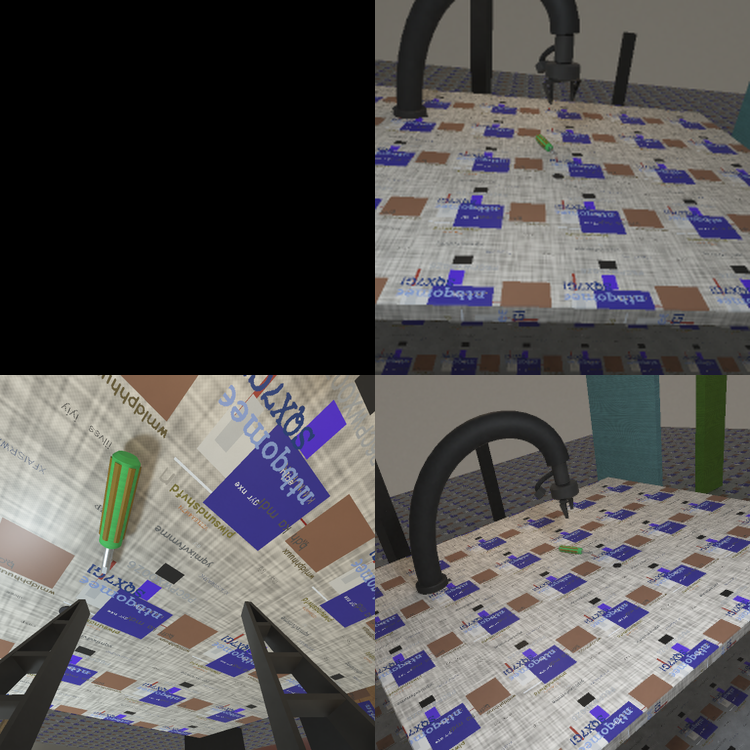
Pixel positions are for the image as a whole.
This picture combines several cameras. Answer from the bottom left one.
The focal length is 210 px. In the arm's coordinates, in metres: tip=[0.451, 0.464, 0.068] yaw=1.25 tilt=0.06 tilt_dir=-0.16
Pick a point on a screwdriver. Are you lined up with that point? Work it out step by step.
Screwdriver: pixel (118, 503)
Where the gripper would land: (173, 505)
Gap right in the picture ≈ -0.040 m
Gap up in the picture ≈ 0.009 m
Picture right, in the arm's axes = (cos(yaw), sin(yaw)) = (cos(1.25), sin(1.25)) = (0.315, 0.949)
Picture up, in the arm's axes = (-sin(yaw), cos(yaw)) = (-0.949, 0.315)
Move = gap right * picture right + gap up * picture up = -0.040 * (0.315, 0.949) + 0.009 * (-0.949, 0.315) = (-0.021, -0.035) m
Target = tip + move = (0.451, 0.464) + (-0.021, -0.035) = (0.430, 0.429) m
Distance to move = sqrt((-0.021)^2 + (-0.035)^2) = 0.041 m
Lined up (within 0.02 m)? 0.041 >= 0.02, so no
